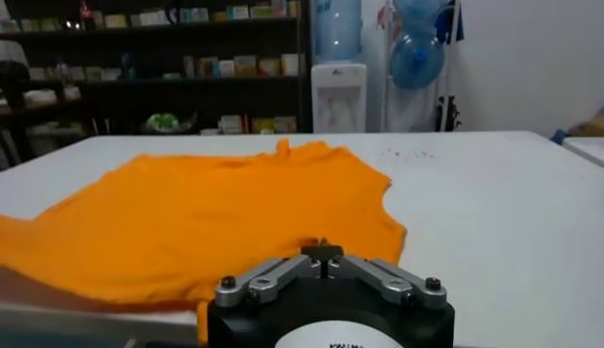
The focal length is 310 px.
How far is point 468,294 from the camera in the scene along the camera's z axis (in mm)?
301

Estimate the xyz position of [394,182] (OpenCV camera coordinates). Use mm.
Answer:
(159, 12, 551)

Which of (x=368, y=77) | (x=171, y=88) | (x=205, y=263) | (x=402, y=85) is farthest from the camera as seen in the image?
(x=171, y=88)

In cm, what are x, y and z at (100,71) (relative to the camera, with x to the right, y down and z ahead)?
(-149.5, -75.6, 223.3)

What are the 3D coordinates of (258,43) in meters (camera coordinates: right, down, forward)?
(-0.310, -0.858, 2.017)

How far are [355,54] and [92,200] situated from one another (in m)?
1.51

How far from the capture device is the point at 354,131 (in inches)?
69.50

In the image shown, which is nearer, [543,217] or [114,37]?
[543,217]

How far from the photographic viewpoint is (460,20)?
5.020 ft

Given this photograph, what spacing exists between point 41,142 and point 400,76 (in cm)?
265.3

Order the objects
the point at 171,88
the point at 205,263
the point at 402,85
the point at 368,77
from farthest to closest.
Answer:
1. the point at 171,88
2. the point at 368,77
3. the point at 402,85
4. the point at 205,263

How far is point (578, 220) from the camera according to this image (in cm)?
40.6

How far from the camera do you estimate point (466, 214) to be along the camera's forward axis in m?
0.44

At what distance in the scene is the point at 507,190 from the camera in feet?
1.63

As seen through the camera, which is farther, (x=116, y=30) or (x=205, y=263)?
(x=116, y=30)

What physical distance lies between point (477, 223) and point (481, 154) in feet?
0.97

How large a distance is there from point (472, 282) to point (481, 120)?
1.96 meters

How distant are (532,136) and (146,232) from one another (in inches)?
33.26

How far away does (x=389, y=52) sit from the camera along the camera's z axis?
5.411ft

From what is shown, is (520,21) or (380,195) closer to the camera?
(380,195)

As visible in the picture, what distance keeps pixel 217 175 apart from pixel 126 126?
2116 mm

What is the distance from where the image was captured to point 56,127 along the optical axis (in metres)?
2.41

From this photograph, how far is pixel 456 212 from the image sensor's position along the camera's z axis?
1.462ft
